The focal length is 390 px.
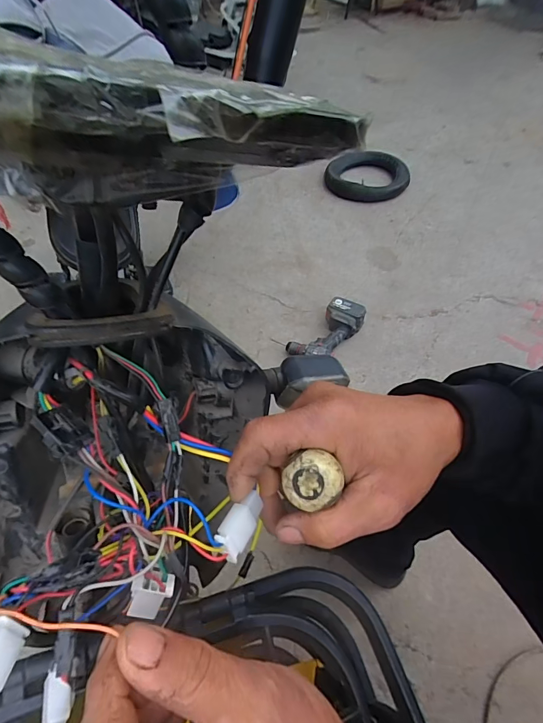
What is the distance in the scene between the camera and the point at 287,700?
0.503ft

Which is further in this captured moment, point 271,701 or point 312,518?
point 312,518

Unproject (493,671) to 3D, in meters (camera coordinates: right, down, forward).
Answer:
(0.387, 0.541, 0.678)

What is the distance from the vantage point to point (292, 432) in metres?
0.205

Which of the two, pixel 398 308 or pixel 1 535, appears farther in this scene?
pixel 398 308

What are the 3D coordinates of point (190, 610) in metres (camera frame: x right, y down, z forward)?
(-0.048, 0.147, 0.229)

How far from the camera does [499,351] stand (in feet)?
3.767

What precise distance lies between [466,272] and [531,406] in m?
1.199

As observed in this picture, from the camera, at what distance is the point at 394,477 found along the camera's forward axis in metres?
0.210

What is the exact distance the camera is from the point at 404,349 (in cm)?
114.8

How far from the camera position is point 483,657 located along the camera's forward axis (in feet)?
2.269

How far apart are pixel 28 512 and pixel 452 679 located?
0.778 metres

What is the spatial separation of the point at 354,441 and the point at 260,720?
121 millimetres

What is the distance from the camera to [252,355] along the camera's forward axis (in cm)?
112.9

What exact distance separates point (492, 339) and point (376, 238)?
56.7cm

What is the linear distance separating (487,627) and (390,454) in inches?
29.70

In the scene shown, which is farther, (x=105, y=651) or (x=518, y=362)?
(x=518, y=362)

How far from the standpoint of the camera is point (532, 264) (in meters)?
1.342

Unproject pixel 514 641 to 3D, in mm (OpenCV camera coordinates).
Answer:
(440, 507, 705)

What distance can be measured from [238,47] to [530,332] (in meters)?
2.239

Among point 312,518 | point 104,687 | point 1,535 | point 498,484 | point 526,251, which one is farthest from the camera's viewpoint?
point 526,251

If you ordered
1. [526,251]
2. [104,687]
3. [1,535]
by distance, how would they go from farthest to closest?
1. [526,251]
2. [1,535]
3. [104,687]

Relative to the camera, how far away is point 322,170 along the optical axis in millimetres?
1845
